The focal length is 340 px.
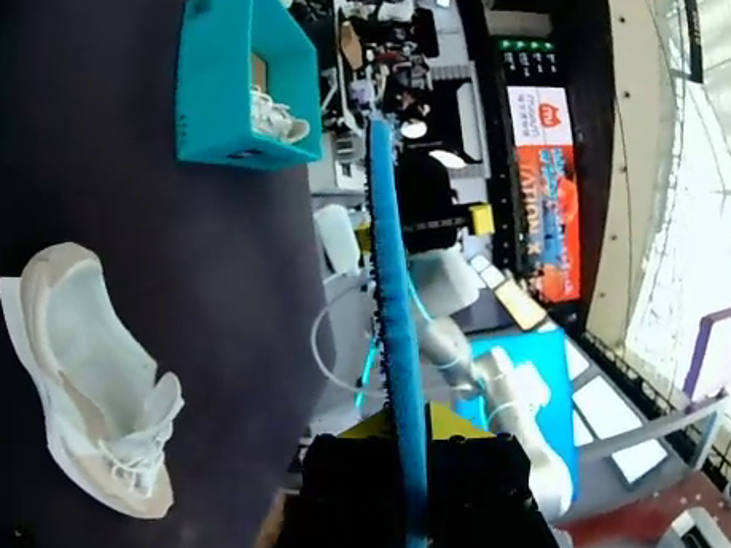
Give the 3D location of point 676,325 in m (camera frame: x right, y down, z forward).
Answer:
(4.504, 0.789, 3.338)

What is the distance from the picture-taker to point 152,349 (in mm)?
364

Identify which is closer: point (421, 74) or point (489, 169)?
point (421, 74)

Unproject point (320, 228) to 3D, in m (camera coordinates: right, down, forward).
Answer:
(-0.206, -0.205, 1.525)

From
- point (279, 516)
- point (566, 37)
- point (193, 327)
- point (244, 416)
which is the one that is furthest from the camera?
point (566, 37)

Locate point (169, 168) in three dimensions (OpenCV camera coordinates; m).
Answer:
(-0.295, -0.152, 0.420)

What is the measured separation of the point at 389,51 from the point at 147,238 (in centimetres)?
605.2

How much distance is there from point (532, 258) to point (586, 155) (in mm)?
2411

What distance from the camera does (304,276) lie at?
3.170ft

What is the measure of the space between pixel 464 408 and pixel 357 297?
3.488 meters

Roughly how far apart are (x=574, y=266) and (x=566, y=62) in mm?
4333

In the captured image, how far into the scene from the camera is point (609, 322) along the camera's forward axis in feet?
16.405

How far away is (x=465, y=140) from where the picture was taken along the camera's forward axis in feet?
20.645

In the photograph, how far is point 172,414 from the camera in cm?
19.7

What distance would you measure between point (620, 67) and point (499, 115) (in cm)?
273.5

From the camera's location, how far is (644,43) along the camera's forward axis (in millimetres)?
2918

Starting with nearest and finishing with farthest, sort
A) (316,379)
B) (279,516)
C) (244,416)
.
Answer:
(244,416) → (316,379) → (279,516)

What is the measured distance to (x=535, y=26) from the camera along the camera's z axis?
5.102m

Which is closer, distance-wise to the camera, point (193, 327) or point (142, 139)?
point (142, 139)

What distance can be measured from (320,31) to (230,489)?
207.2 centimetres

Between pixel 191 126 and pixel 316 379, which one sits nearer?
pixel 191 126

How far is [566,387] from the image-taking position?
1498mm

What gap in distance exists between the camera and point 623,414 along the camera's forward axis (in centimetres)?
255.9
